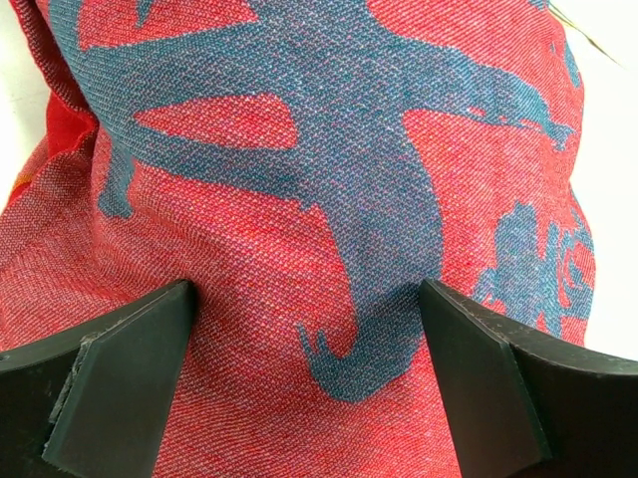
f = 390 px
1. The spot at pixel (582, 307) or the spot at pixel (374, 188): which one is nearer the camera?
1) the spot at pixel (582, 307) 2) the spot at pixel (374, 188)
2) the spot at pixel (374, 188)
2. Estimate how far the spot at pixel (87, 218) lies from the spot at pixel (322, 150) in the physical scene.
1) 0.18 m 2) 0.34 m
1) 0.18 m
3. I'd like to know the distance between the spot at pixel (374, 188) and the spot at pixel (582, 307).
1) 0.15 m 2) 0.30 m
1) 0.15 m
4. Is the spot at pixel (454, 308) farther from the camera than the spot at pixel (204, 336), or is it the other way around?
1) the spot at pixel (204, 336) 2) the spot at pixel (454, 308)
1) the spot at pixel (204, 336)
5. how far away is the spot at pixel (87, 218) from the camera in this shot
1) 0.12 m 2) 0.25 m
2) 0.25 m
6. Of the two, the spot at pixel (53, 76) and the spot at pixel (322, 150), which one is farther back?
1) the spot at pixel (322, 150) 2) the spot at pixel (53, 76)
2) the spot at pixel (53, 76)
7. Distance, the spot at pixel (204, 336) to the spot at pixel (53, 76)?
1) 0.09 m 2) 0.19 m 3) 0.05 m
2) 0.19 m
